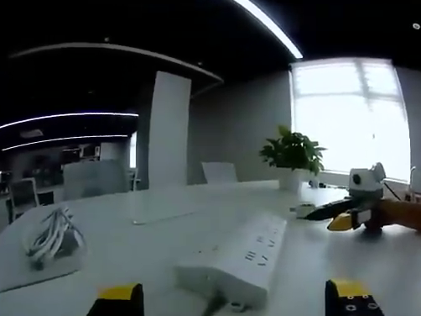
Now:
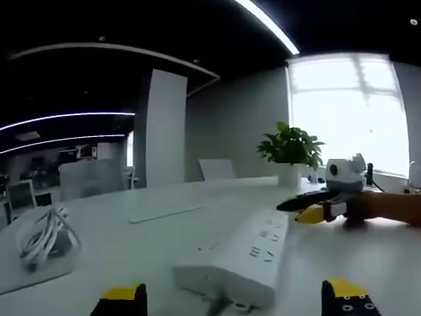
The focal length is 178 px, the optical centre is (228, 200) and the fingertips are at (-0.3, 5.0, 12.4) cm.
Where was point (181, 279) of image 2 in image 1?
[182, 278]
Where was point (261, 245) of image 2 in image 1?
[256, 250]
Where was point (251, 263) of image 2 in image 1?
[246, 266]
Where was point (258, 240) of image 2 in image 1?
[254, 245]
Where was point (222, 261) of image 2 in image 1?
[220, 263]
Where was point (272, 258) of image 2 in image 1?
[266, 262]
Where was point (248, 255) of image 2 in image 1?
[244, 258]
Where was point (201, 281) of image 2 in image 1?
[201, 281]
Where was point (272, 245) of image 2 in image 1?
[268, 250]
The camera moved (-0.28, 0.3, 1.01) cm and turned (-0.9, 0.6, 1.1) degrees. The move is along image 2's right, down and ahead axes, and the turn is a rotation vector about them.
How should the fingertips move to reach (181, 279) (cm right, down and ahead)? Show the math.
Match in image 1: (182, 278)
Lens distortion: too large to triangulate
Depth by eye ≈ 13.6 cm
Right of the camera ≈ -4.0 cm
Down from the camera ≈ 6.6 cm
From the fingertips = (right, down, depth) - fingertips = (-4.0, 6.6, 13.6) - (-0.3, 5.0, 12.4) = (-3.7, 1.6, 1.2) cm
Would closing now pinch that exact spot? maybe
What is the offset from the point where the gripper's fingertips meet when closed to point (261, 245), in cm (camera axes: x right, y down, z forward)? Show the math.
Match in image 1: (256, 250)
Lens distortion: small
Corrected for the turn = (256, 250) rotated by (0.9, -0.6, -1.1) degrees = (255, 246)
Disparity in x = 255 - 261 = -6 px, too small to triangulate
Depth by eye ≈ 16.8 cm
Right of the camera ≈ 3.2 cm
Down from the camera ≈ 4.4 cm
From the fingertips = (right, down, depth) - fingertips = (3.2, 4.4, 16.8) - (-0.3, 5.0, 12.4) = (3.5, -0.6, 4.4) cm
Would closing now pinch that exact spot? no
